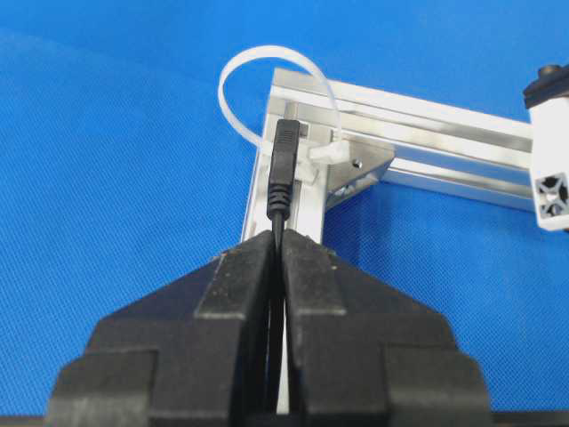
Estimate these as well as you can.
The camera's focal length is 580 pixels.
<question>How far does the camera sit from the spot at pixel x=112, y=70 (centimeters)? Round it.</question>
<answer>approximately 28 centimeters</answer>
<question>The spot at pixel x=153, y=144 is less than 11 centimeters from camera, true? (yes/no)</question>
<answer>no</answer>
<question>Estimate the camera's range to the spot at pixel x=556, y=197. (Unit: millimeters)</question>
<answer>approximately 135 millimeters</answer>
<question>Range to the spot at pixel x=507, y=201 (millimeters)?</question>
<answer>approximately 271 millimeters</answer>
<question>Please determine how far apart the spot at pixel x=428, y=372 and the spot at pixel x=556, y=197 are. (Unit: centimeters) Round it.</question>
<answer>approximately 8 centimeters</answer>
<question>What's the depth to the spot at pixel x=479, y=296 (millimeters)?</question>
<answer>approximately 249 millimeters</answer>
